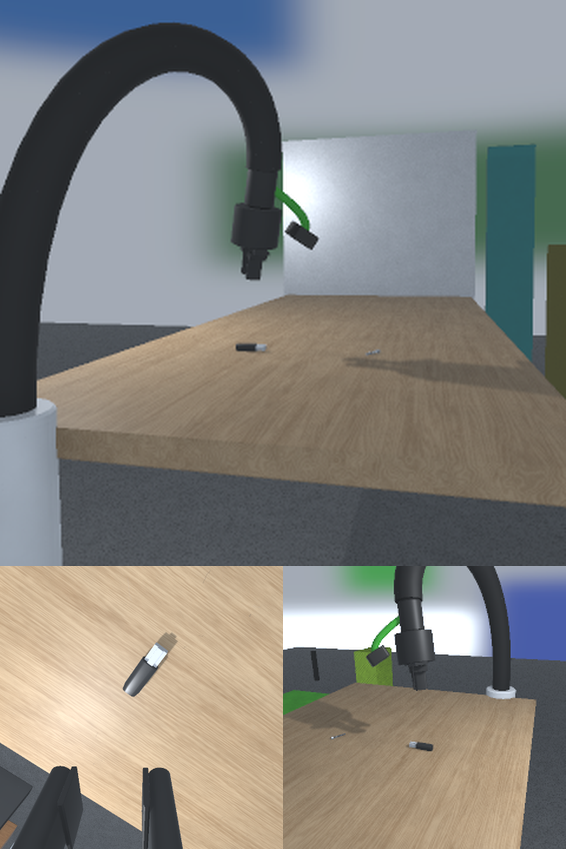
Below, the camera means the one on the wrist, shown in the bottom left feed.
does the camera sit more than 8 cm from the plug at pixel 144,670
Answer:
Yes.
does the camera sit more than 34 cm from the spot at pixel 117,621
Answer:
No.
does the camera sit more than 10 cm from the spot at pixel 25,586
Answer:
Yes.
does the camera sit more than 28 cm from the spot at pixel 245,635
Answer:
No.
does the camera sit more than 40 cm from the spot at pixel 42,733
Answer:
No.
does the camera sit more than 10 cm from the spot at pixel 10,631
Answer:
Yes.
